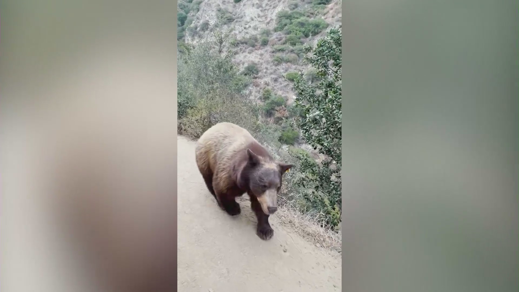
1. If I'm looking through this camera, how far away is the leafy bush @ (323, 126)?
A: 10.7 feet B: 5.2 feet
A: 10.7 feet
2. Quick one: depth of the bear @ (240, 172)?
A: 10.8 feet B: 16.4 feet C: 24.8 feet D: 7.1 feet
A: 10.8 feet
